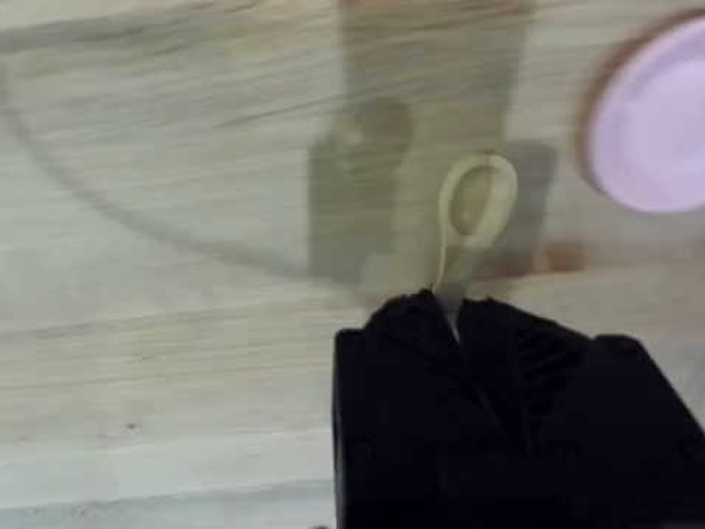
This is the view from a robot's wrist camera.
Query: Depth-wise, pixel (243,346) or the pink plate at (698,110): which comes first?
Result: pink plate at (698,110)
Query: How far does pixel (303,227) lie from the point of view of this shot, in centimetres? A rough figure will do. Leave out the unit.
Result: 25
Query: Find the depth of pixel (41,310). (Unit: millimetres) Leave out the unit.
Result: 266
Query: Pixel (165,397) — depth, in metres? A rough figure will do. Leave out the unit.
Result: 0.30
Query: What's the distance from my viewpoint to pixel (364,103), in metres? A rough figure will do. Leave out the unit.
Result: 0.22
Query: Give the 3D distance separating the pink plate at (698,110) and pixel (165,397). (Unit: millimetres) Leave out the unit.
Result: 293
